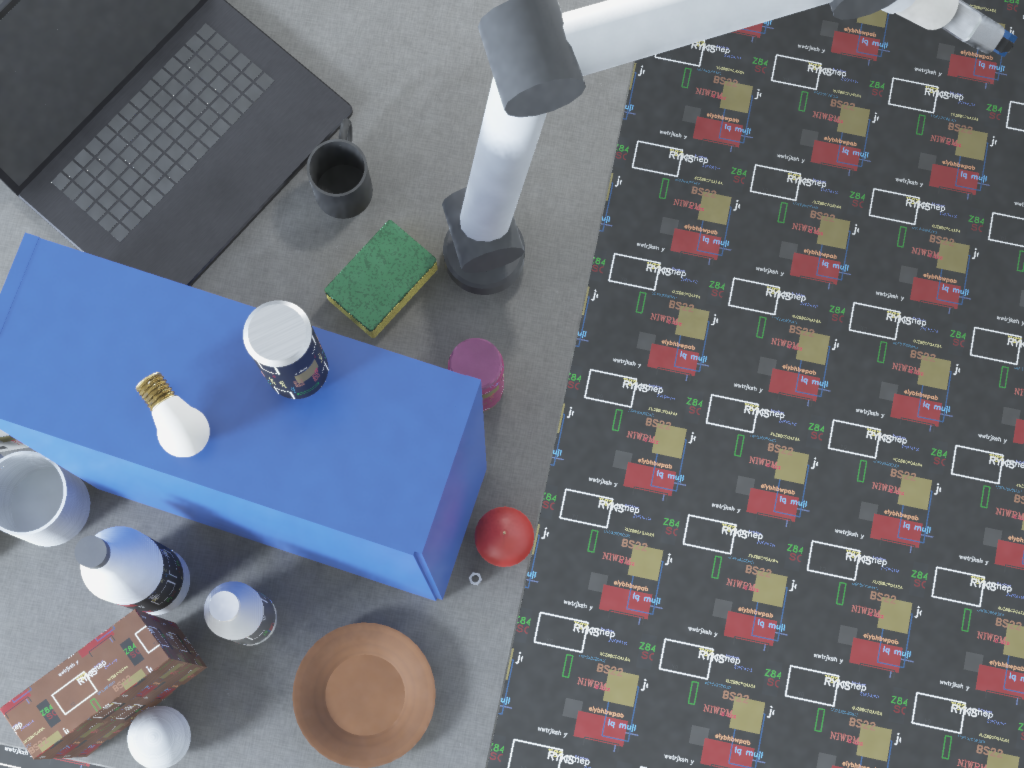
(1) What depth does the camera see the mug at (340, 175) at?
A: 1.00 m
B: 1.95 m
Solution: B
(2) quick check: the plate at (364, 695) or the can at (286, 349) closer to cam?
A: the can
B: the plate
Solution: A
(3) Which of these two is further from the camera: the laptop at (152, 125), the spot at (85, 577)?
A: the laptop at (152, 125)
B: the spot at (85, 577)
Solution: A
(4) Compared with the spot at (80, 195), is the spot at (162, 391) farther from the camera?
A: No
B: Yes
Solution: A
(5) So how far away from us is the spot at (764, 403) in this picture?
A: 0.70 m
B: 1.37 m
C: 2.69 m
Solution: C
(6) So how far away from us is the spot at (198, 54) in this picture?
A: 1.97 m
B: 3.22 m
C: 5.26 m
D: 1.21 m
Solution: A
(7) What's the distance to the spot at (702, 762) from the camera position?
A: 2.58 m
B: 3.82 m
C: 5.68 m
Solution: A
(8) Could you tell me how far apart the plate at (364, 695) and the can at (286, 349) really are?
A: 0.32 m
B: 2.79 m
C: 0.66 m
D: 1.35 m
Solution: C
